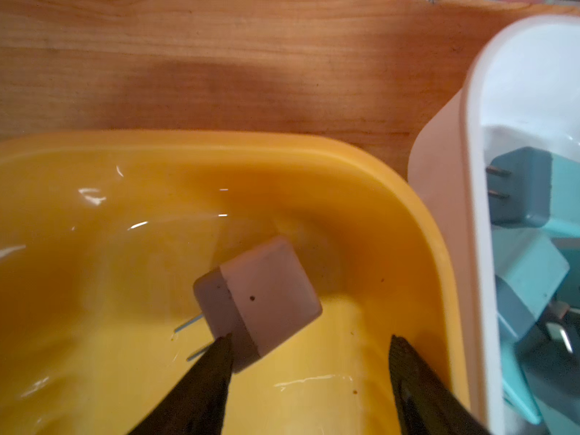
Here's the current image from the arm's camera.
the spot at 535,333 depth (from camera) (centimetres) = 10.6
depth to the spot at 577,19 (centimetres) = 9.0
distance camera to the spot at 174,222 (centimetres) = 12.8
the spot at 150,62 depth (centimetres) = 14.3
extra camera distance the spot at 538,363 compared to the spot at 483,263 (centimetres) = 2.6
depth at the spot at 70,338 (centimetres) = 11.9
